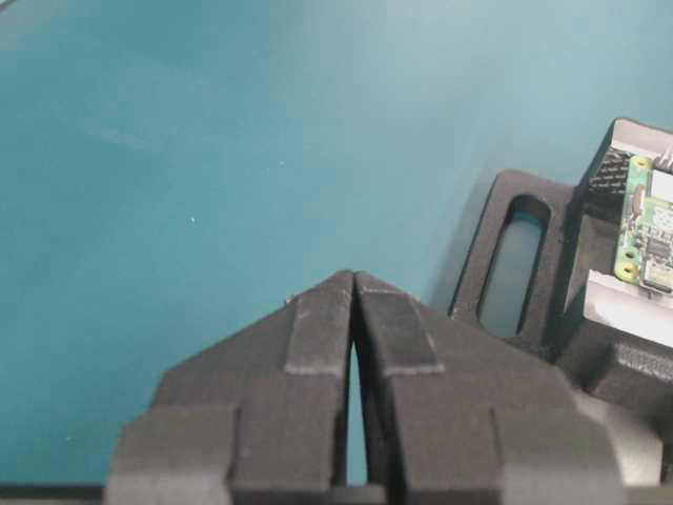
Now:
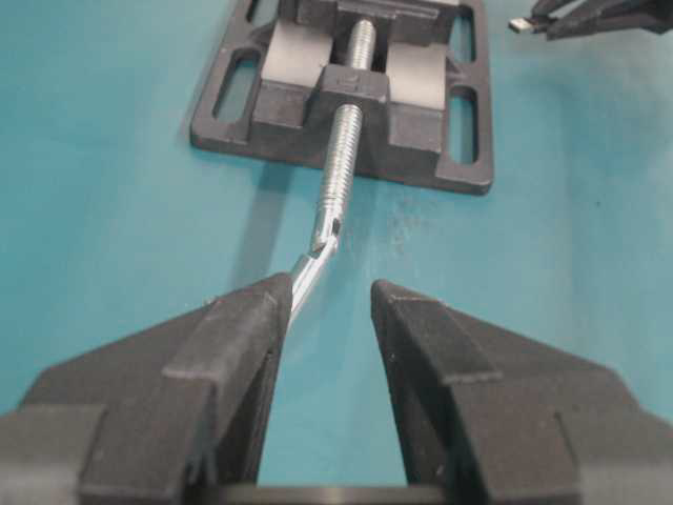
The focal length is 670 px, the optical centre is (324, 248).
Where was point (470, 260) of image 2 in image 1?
out of view
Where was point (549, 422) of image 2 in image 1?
on the gripper
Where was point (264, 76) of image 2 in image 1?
out of view
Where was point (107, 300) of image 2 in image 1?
out of view
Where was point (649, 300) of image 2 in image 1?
out of view
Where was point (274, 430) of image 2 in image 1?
out of view
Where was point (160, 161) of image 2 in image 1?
out of view
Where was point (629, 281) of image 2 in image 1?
out of view
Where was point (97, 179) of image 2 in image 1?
out of view
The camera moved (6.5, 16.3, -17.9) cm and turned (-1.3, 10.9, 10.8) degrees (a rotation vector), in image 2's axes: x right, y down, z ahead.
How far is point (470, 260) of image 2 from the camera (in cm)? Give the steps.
In image 1: out of view, so can't triangulate
Depth by eye: about 33.9 cm
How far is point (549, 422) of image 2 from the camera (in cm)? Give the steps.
In image 1: it moves with the camera, so can't triangulate
Depth by eye: about 8.9 cm
